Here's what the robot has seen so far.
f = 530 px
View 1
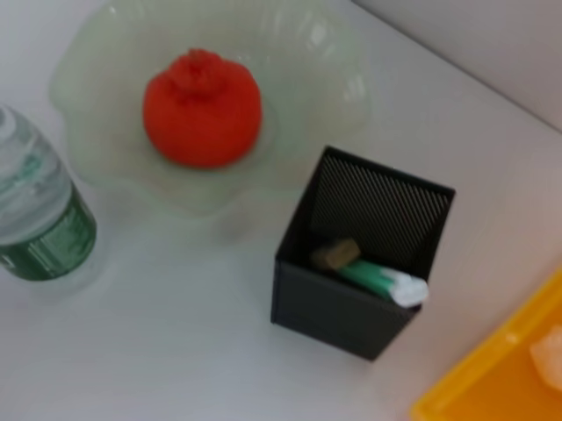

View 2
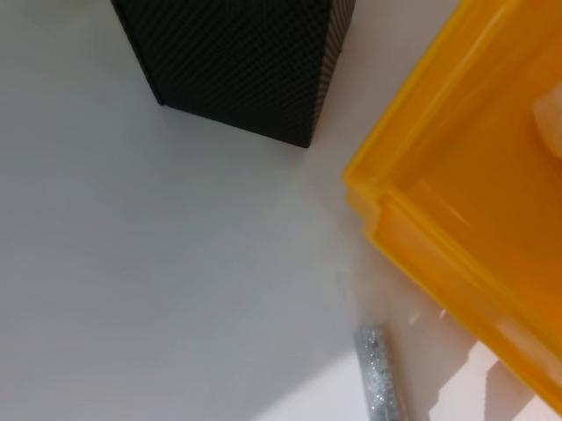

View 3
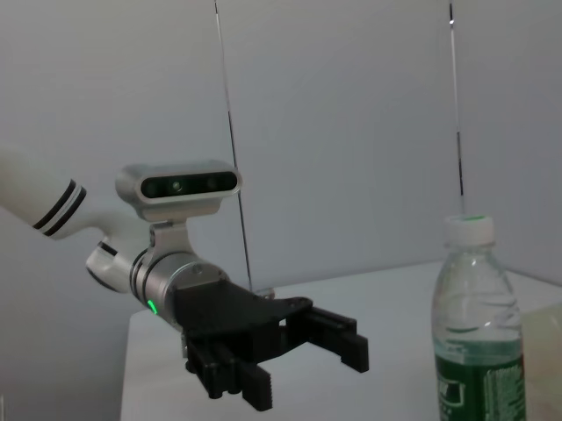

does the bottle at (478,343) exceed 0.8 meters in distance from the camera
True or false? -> False
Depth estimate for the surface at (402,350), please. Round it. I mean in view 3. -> 0.59 meters
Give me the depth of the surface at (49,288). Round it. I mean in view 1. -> 0.35 meters
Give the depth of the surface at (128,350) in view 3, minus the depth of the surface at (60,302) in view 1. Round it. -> 0.32 meters
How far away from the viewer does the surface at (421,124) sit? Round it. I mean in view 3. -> 0.92 meters
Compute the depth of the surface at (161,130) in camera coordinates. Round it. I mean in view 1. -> 0.37 meters
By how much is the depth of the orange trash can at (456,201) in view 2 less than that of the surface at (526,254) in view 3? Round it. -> 0.59 meters
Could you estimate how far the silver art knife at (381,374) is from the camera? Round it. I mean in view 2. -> 0.20 meters
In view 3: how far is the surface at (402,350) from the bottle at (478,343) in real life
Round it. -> 0.24 meters
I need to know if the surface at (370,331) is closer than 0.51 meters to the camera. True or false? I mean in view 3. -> False
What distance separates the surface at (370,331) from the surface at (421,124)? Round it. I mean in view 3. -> 0.42 meters
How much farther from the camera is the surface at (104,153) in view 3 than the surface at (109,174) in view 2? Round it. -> 0.57 meters
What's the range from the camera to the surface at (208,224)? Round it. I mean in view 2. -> 0.23 meters
